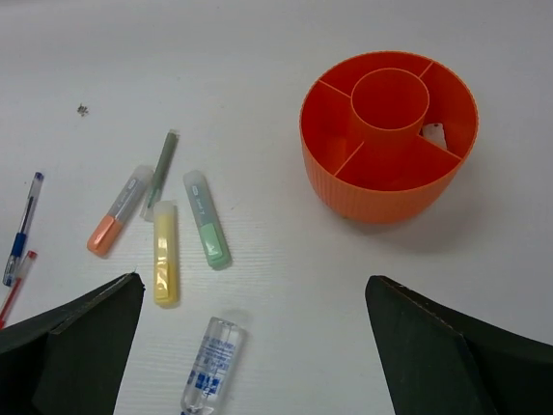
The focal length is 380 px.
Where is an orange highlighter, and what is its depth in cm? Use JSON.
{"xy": [110, 227], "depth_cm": 42.6}
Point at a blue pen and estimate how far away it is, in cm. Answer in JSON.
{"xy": [35, 190], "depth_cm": 47.9}
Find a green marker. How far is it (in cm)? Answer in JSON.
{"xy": [207, 217], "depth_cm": 41.3}
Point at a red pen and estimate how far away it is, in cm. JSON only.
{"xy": [24, 270], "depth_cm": 44.4}
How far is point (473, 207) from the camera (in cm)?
37.3
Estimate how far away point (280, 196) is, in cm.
41.6
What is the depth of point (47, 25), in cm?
58.8
